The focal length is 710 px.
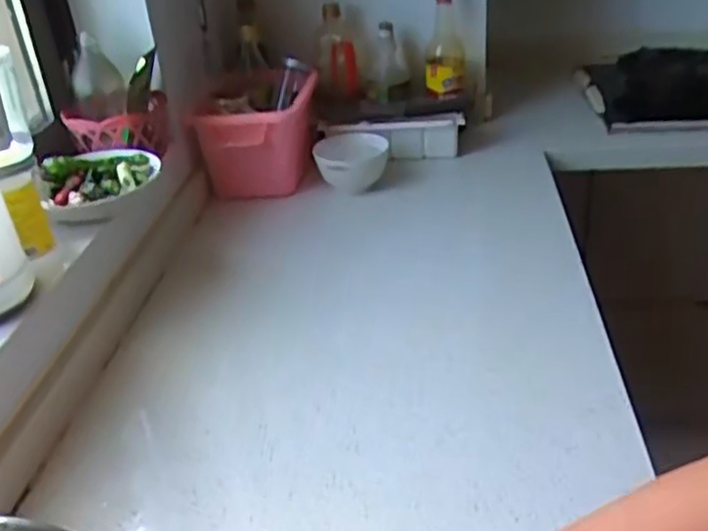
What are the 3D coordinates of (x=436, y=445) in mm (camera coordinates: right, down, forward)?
(81, 178, 700)

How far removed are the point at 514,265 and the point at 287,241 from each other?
330mm

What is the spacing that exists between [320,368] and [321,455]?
14.1cm

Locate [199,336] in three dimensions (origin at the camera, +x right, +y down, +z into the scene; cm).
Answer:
(-19.9, 9.1, 91.3)

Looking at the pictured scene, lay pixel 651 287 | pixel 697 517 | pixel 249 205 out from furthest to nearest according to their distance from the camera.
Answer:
pixel 651 287 > pixel 249 205 > pixel 697 517

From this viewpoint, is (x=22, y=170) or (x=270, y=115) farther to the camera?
(x=270, y=115)

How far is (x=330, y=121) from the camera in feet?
4.055

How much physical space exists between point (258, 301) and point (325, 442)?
318mm

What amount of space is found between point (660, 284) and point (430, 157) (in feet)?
1.759

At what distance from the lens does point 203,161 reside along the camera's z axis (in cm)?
111.4

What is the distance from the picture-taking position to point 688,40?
162.3cm

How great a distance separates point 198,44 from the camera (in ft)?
3.733

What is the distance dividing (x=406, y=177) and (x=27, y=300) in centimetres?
69.5

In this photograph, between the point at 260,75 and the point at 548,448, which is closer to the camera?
the point at 548,448

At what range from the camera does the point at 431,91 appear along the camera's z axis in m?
1.266

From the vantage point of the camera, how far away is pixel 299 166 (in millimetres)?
1120

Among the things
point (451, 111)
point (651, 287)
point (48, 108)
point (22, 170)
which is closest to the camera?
point (22, 170)

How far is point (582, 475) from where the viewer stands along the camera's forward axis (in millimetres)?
641

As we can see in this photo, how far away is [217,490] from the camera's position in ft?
2.176

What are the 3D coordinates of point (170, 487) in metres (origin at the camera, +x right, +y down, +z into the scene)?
(-0.172, 0.208, 0.665)

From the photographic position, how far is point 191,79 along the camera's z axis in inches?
43.30

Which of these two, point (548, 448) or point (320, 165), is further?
point (320, 165)

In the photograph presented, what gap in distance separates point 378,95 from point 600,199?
1.534 feet
